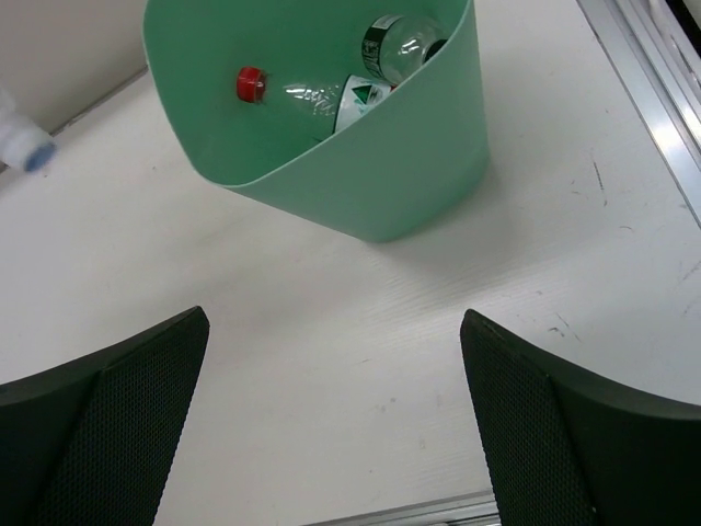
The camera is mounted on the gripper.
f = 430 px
Please tell me the depth of the surface at (400,334) as seen from the camera.
[A] 74.7cm
[B] 47.6cm
-> B
What depth does the camera see the surface at (658,116) at?
[A] 84.4cm
[B] 40.7cm
-> B
Compute the depth of the surface at (602,259) in camera coordinates.
[A] 40.8cm
[B] 29.0cm
[C] 57.5cm
-> A
I want to know how far the surface at (346,203) is from the camera.
[A] 10.5cm
[B] 33.5cm
[C] 18.7cm
-> B
